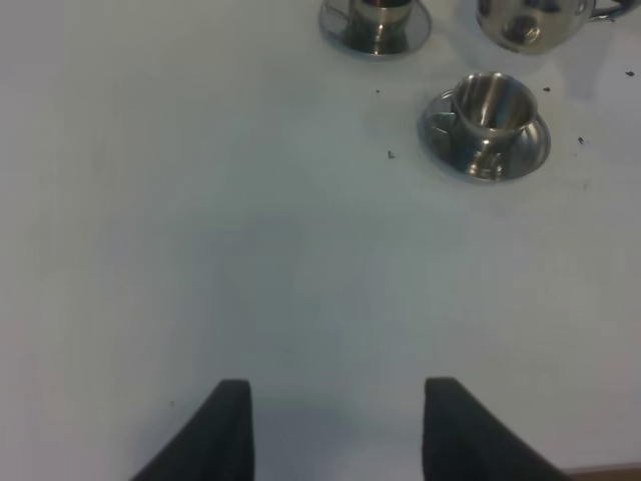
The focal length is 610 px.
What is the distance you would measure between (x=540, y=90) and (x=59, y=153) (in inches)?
14.39

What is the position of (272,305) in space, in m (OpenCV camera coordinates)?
(-0.033, 0.038, 0.375)

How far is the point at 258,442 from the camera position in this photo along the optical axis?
0.331 m

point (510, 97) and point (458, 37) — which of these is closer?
point (510, 97)

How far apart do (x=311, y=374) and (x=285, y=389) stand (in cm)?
1.7

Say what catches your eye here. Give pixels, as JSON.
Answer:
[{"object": "teapot", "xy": [526, 20]}]

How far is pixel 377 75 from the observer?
1.596 ft

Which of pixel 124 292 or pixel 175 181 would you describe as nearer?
pixel 124 292

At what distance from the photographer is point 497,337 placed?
372 mm

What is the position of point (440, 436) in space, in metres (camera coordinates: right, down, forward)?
(0.020, 0.034, 0.107)

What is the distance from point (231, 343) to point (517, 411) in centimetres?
16.9

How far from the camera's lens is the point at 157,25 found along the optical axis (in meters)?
0.502

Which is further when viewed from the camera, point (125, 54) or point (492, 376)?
point (125, 54)

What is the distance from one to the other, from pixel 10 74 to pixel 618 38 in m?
0.495

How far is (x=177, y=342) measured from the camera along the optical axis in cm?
35.9

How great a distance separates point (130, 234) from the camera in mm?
396

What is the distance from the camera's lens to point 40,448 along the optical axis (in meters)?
0.324

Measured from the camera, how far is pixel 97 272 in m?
0.380
